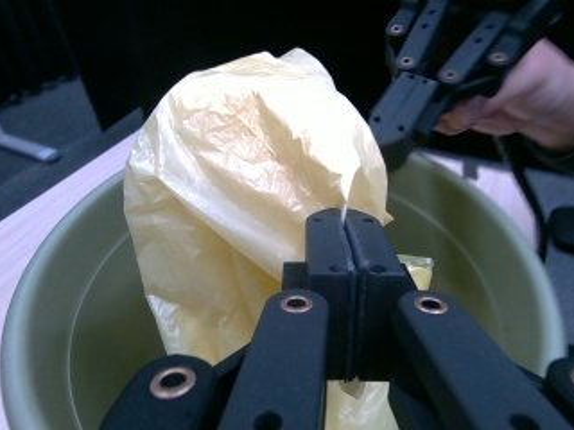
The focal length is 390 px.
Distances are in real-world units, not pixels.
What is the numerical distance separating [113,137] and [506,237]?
206.7cm

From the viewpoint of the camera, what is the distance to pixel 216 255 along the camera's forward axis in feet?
0.438

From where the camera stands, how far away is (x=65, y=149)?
6.192 ft

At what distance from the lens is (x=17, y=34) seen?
7.127ft

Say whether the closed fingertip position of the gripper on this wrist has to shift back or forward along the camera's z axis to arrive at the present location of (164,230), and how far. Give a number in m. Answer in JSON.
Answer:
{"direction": "forward", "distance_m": 0.019}

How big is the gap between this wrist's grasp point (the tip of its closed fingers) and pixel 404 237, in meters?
0.145

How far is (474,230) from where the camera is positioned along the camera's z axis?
19.8 centimetres

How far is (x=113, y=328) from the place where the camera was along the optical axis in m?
0.199

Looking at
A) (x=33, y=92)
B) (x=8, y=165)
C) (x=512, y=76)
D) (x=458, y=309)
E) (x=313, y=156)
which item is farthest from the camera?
(x=33, y=92)

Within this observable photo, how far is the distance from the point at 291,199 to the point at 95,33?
166.1cm

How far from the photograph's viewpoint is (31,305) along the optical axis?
0.151 meters

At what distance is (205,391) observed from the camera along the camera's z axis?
55 millimetres

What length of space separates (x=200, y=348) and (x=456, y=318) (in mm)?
101

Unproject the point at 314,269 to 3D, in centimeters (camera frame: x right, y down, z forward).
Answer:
(0.6, 1.1, 8.0)

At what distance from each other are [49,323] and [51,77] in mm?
2800

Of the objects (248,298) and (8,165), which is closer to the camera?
(248,298)

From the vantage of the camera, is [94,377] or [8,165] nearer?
[94,377]

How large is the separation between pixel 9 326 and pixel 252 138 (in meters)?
0.109

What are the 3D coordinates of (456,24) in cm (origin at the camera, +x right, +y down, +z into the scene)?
(8.5, -9.6, 19.1)

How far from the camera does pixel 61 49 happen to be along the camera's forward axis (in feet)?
7.997

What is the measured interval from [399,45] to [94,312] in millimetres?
199

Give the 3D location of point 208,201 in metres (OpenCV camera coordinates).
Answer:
(-0.024, -0.004, 0.121)

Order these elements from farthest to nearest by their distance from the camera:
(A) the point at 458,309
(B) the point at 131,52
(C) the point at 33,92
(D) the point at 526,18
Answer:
(C) the point at 33,92 → (B) the point at 131,52 → (D) the point at 526,18 → (A) the point at 458,309

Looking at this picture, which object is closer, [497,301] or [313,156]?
[313,156]

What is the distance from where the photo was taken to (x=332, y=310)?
0.079 metres

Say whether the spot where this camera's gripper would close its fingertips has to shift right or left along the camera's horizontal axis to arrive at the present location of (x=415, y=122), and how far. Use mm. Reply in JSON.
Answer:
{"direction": "right", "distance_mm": 42}

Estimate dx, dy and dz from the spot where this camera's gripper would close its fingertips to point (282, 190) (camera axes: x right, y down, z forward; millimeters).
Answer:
(-16, -15, 10)
